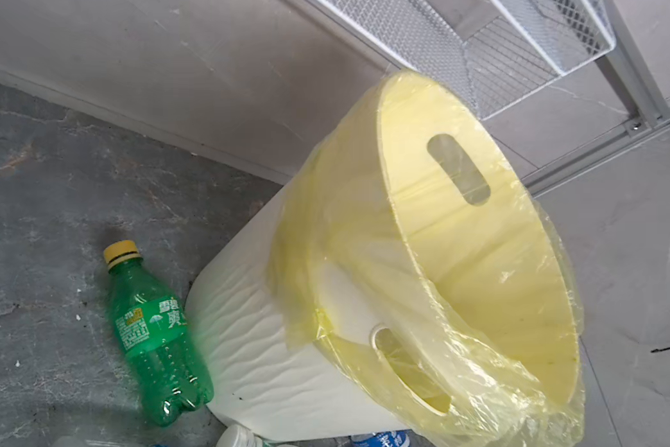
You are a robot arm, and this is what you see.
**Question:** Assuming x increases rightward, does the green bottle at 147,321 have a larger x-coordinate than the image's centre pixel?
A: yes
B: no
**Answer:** B

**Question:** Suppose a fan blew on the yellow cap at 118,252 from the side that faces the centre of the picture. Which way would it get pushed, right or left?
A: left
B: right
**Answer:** A

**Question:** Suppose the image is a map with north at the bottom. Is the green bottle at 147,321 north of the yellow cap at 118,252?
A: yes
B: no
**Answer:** A

